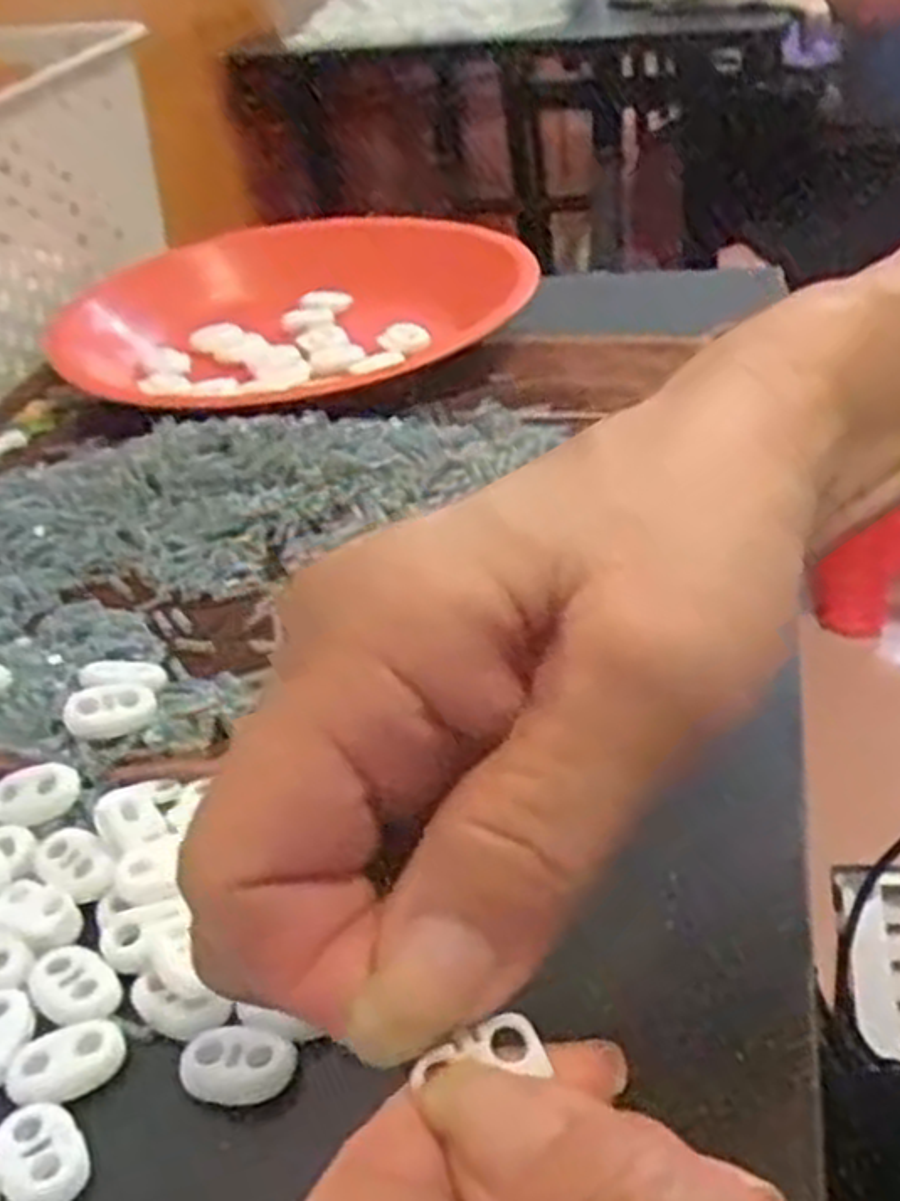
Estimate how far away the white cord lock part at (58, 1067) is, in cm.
25.0
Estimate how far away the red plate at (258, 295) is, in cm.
57.5
